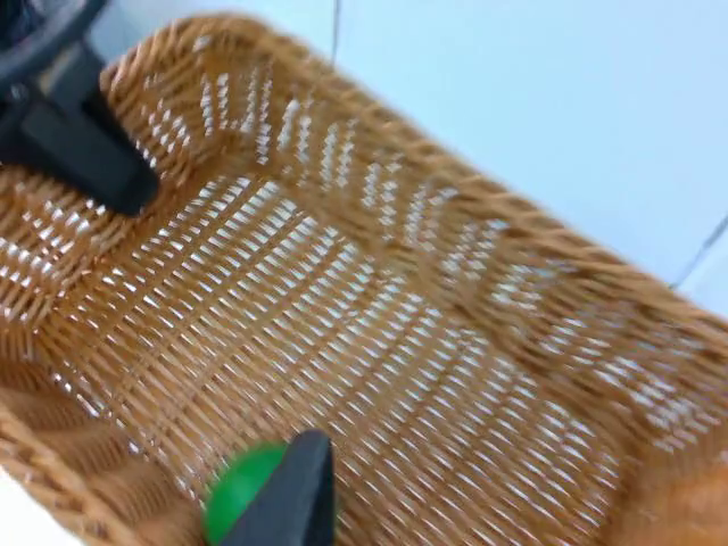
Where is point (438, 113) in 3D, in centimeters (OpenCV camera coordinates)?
(7.5, -17.8, 68.8)

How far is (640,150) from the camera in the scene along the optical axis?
0.561 meters

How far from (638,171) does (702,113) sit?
7.5cm

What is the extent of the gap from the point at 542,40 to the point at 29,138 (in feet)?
1.427

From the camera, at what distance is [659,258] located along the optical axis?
2.011ft

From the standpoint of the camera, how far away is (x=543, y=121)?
1.997 feet

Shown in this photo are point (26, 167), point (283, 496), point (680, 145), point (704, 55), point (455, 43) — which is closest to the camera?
point (283, 496)

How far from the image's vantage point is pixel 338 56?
737mm

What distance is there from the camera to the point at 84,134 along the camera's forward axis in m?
0.272

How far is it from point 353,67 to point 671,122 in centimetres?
33.5

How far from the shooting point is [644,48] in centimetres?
51.1

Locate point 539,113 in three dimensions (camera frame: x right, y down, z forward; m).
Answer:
(0.154, -0.157, 0.607)

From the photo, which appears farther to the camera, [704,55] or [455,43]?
[455,43]

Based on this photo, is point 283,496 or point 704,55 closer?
point 283,496

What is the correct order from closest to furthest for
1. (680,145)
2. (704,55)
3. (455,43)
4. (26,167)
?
(26,167) < (704,55) < (680,145) < (455,43)

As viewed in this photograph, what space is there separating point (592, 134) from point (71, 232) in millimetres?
431

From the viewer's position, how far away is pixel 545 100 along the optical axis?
595mm

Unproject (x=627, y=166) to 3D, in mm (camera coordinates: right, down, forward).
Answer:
(219, -105, 578)

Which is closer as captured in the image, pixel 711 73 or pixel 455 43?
pixel 711 73

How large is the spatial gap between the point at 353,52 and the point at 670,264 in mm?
373

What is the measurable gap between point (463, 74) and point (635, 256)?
0.227 metres

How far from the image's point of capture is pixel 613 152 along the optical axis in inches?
22.81

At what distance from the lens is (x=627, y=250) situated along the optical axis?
24.87 inches
